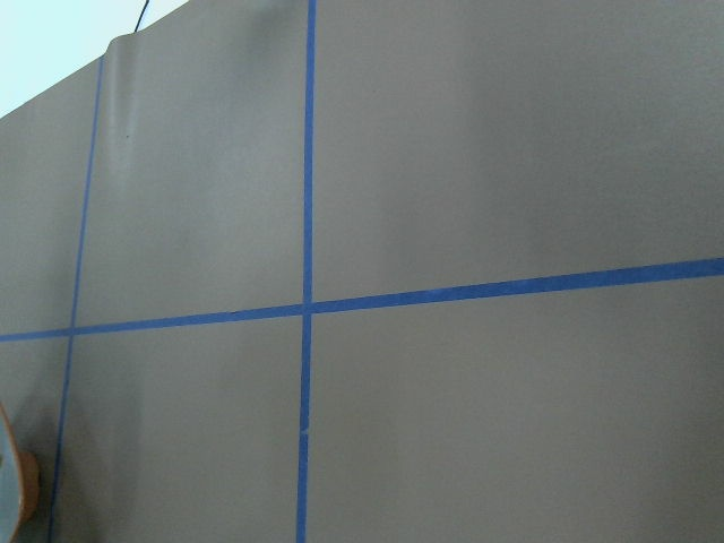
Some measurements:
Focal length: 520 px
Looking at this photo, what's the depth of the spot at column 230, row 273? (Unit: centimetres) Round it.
~53 centimetres

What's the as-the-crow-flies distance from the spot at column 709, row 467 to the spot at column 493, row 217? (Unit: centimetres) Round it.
~20 centimetres

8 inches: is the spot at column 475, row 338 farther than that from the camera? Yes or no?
yes

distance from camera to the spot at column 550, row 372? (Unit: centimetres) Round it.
~34 centimetres

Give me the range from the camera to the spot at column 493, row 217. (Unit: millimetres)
~379 millimetres

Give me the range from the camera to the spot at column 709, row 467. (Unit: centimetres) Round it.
~28 centimetres

